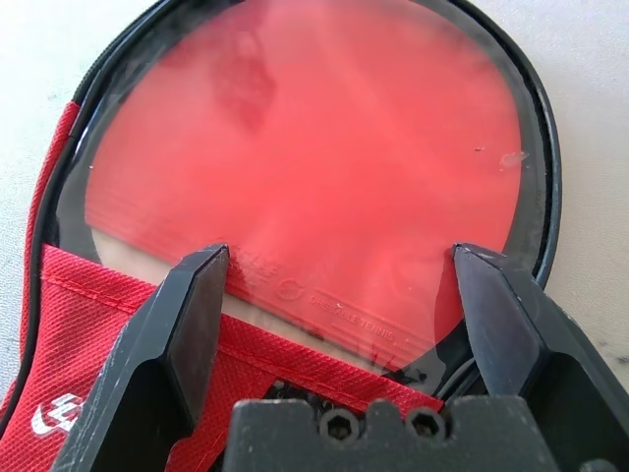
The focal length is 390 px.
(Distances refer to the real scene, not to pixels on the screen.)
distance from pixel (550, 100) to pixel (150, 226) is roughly 0.170 metres
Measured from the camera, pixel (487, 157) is 0.149 metres away.
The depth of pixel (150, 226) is 0.142 metres.
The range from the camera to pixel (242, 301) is 0.127 metres.
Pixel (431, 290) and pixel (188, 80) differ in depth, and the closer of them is pixel (431, 290).
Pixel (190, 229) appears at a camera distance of 0.140 metres.
